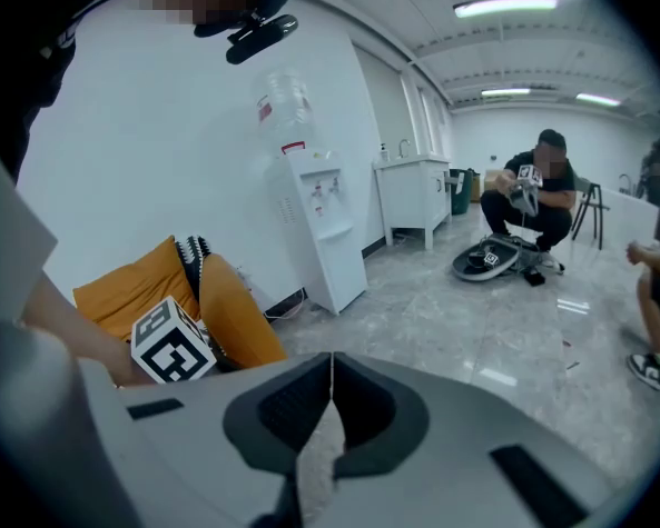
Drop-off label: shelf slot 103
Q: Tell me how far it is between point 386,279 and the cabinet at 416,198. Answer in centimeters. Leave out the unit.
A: 75.3
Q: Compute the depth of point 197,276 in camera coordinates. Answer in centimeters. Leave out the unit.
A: 59.4
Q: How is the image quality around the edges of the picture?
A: The edges are dark and distorted, as with a wide fisheye lens.
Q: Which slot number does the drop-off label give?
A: Slot 103
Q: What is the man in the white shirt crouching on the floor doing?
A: His shirt is black, not white; he is holding a device.
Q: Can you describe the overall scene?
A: This is a bright indoor room with white walls and a shiny grey tiled floor, seen past a grey gripper in the foreground. A water dispenser stands by the wall near a white cabinet with a tap, and orange cushions are on the left. Further back, a person is crouching beside some equipment on the floor.
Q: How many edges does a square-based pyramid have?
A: Eight edges
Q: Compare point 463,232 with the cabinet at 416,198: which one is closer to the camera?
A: cabinet at 416,198
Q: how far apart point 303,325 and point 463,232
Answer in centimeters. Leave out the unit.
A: 184.0
